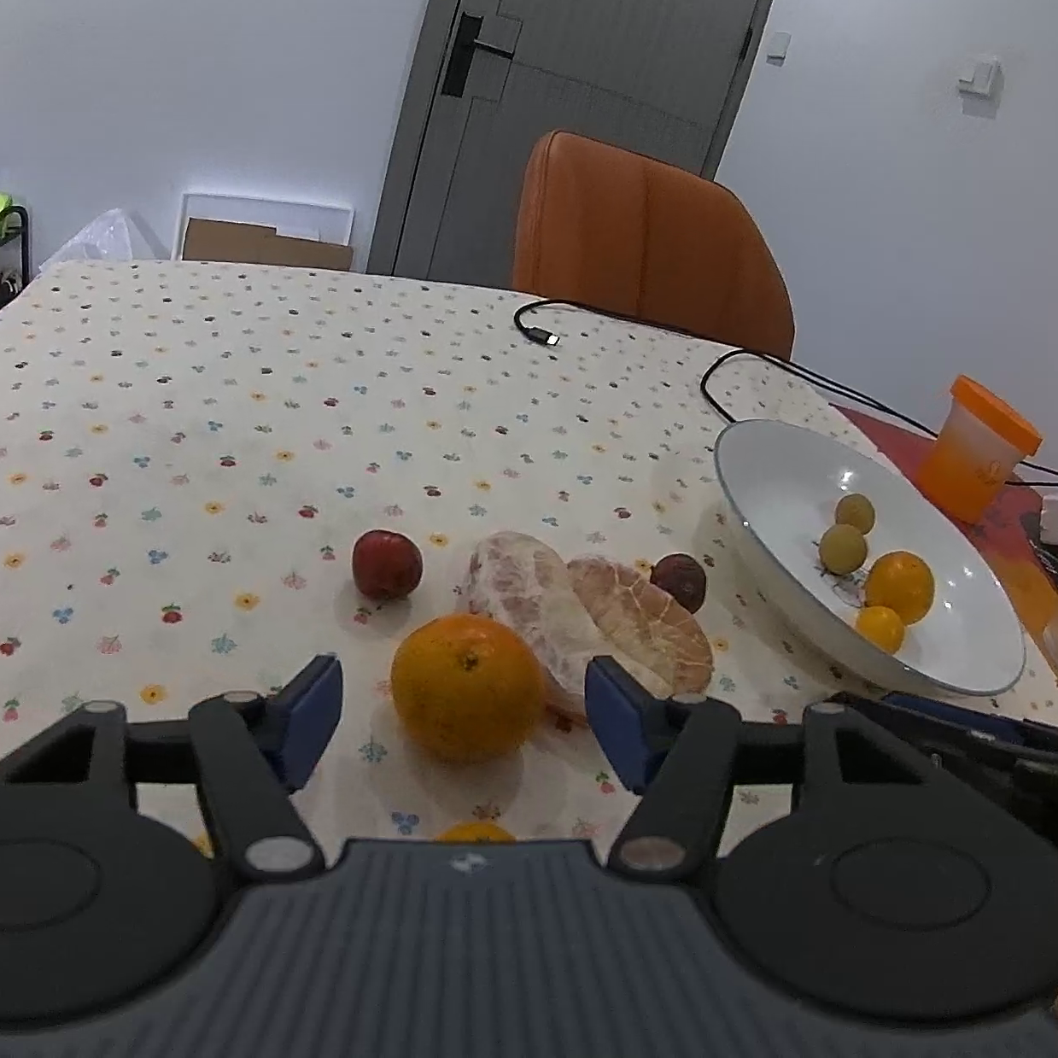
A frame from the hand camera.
<question>Tell me how wide the large orange is.</question>
<answer>Looks like 40 mm.</answer>
<question>What's the camera's distance to the orange chair?</question>
<answer>677 mm from the camera.</answer>
<question>Give me the depth of the dark red fruit.</question>
<answer>It's roughly 232 mm from the lens.</answer>
<question>The orange-lidded tub — depth?</question>
<answer>It's 402 mm away.</answer>
